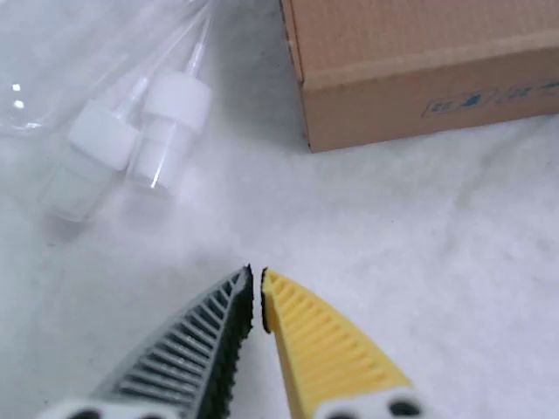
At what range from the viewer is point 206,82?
18.8cm

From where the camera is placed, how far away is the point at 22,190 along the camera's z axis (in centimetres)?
18.1

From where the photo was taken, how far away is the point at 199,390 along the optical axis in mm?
83

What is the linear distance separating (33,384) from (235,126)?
0.469ft

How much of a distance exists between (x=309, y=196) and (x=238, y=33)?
0.288ft

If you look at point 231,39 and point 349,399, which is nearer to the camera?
point 349,399

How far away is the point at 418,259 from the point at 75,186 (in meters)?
0.149

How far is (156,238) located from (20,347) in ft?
0.240

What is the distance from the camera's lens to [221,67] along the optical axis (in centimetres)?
18.9

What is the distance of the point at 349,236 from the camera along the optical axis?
170 mm

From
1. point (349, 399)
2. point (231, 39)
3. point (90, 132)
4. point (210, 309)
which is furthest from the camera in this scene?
point (231, 39)

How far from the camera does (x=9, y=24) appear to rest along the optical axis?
185 millimetres

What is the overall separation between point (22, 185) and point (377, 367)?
174mm

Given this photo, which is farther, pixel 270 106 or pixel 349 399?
pixel 270 106

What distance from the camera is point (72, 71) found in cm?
18.4

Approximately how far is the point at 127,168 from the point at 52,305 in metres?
0.069

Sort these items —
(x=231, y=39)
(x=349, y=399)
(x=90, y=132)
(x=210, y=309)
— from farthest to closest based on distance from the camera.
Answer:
(x=231, y=39), (x=90, y=132), (x=210, y=309), (x=349, y=399)

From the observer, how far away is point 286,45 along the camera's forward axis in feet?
0.626

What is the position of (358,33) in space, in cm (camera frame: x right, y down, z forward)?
(2.7, -6.1, 13.6)

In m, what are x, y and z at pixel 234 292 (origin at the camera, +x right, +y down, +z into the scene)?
(-0.014, 0.025, 0.119)

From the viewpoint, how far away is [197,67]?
0.183 meters

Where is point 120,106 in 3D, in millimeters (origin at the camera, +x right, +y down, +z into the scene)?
(-73, -47, 179)
